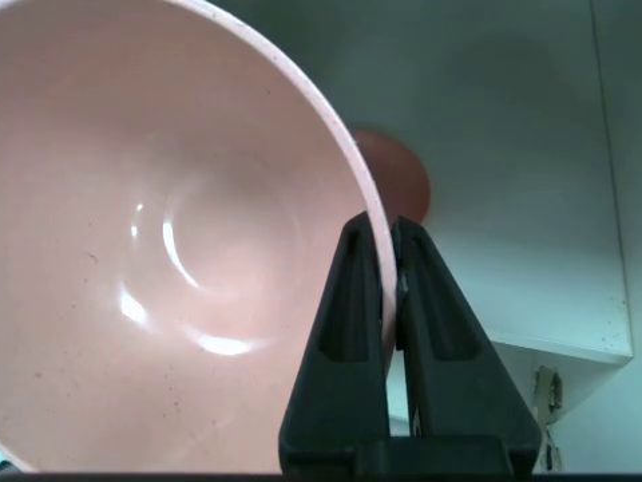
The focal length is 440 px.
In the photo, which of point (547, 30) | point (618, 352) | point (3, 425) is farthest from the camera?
point (547, 30)

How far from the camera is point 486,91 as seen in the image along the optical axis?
0.45 meters

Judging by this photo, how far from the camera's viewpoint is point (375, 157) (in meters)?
0.39

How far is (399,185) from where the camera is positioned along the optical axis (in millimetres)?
374

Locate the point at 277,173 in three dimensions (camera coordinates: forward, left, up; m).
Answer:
(0.154, 0.015, 0.023)

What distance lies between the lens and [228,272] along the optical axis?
17.4cm

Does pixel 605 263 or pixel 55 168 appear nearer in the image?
pixel 55 168

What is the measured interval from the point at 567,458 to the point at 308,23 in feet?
1.86

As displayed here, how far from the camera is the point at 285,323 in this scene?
0.16 meters

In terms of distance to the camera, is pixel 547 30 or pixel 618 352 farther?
pixel 547 30

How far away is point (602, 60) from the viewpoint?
1.431 ft

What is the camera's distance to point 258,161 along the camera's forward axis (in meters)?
0.16

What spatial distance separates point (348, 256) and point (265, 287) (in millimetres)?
74

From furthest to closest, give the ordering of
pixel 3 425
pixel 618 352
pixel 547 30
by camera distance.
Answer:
pixel 547 30, pixel 618 352, pixel 3 425

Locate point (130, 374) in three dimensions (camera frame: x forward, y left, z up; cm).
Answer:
(16.5, 6.9, -4.9)

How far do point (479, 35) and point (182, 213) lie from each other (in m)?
0.47

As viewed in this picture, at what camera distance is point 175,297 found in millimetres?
177

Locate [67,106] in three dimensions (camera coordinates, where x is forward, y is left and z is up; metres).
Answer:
(0.146, 0.081, 0.043)

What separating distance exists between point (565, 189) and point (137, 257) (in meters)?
0.34

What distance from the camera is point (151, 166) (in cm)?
16.9

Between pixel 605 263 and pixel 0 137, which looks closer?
pixel 0 137

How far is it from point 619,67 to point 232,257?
1.363ft

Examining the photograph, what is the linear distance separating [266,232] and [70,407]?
0.289ft
